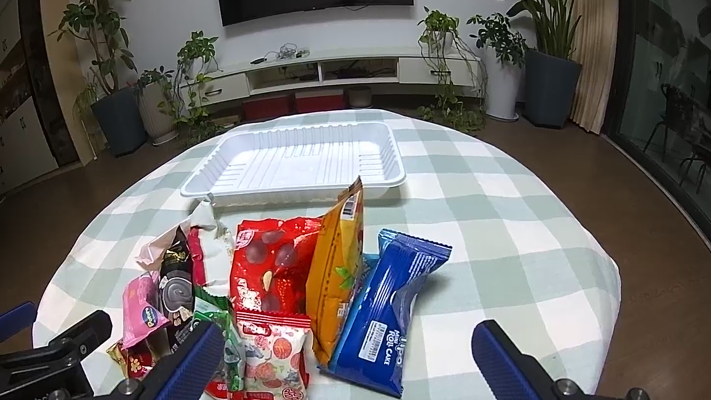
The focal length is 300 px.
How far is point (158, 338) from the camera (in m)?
0.183
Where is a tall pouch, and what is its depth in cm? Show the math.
Location: (335, 274)
Edge pixels: (314, 354), (357, 179)
Size in the image = √((357 − 314)² + (354 − 179)²) = 180 px
Real size ≈ 11.3 cm
Depth = focal length × real size / size in the image = 300 × 11.3 / 180 = 18.8 cm
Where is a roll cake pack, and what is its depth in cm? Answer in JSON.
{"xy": [390, 319], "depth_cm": 17.7}
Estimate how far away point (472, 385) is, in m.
0.162
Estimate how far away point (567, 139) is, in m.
1.598
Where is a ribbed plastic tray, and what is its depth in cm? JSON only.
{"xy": [296, 161], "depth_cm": 41.3}
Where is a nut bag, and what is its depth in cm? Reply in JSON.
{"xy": [271, 269], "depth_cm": 18.5}
